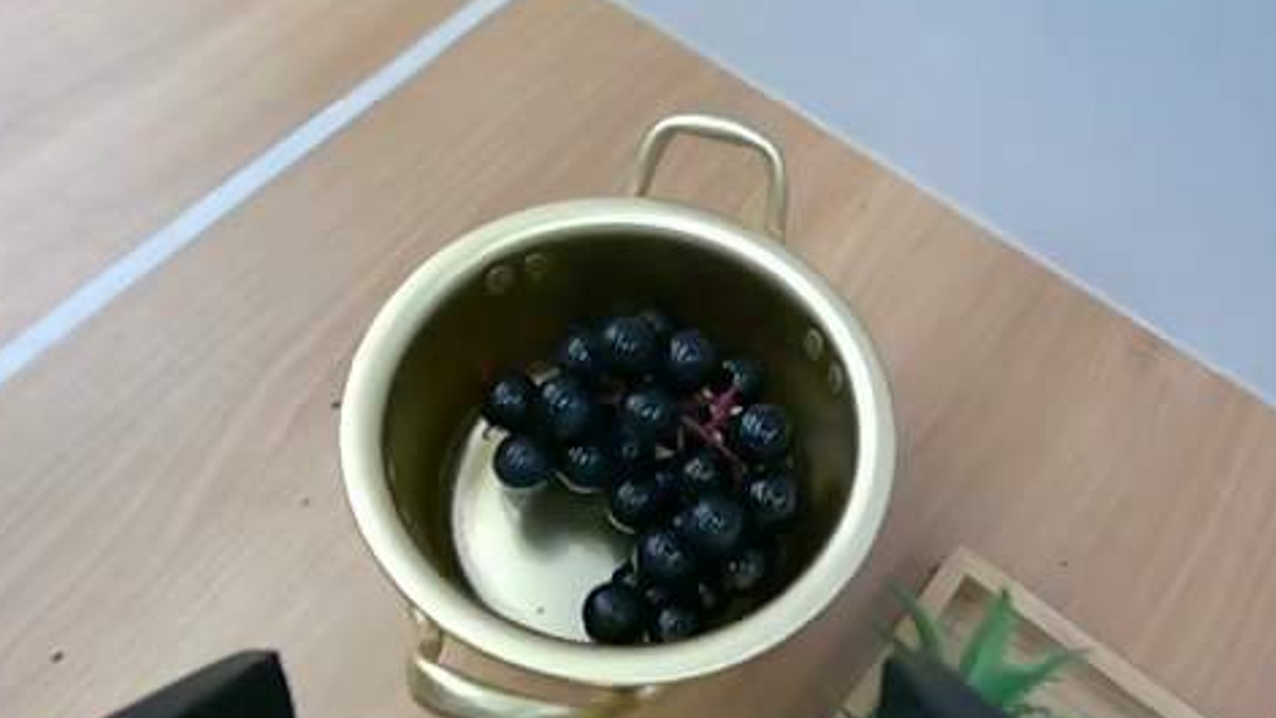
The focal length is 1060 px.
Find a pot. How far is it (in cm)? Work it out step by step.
Location: (491, 564)
Opposite edges: (376, 557), (852, 315)
Apparent span = √((852 − 376)² + (557 − 315)²) = 534 px
Actual span ≈ 16.3 cm
Distance from the camera = focal length × actual span ÷ apparent span = 1060 × 16.3 ÷ 534 = 32.4 cm
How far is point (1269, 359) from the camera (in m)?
0.412
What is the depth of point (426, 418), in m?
0.345
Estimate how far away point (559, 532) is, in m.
0.365
